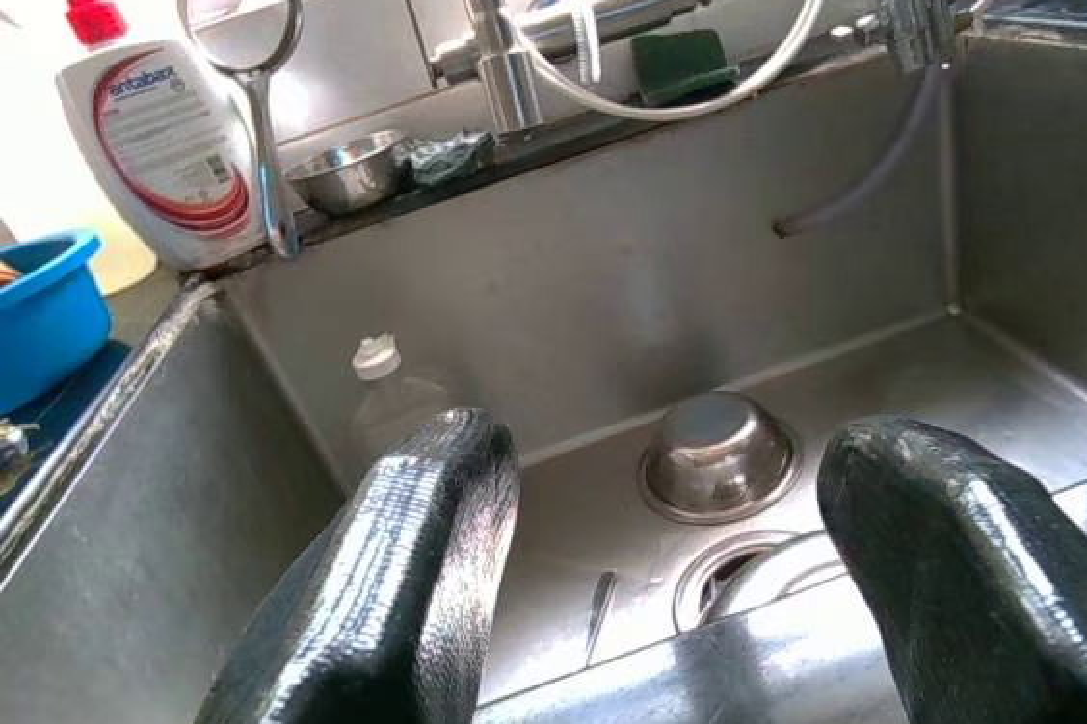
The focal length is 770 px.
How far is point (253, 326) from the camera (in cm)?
52.0
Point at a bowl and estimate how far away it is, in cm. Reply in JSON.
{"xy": [353, 176], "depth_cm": 50.0}
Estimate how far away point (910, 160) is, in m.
0.58
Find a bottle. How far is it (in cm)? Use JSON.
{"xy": [160, 133], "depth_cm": 46.2}
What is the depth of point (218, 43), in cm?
48.6
